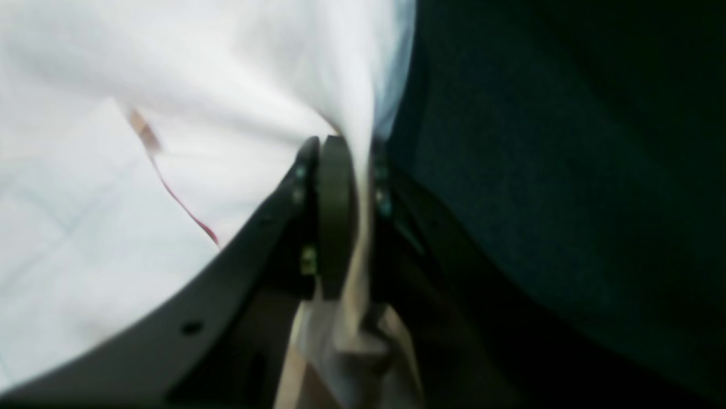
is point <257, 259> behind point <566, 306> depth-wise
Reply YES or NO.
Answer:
NO
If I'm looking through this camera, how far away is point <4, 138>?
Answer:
Point <4, 138> has a depth from the camera of 16.5 centimetres.
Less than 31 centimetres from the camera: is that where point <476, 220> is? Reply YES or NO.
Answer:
YES
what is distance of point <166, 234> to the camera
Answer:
From the viewpoint of this photo, point <166, 234> is 14.3 centimetres away.
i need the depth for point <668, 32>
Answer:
Seen from the camera, point <668, 32> lies at a depth of 14.4 centimetres.
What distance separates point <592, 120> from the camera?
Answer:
Point <592, 120> has a depth from the camera of 14.3 centimetres.
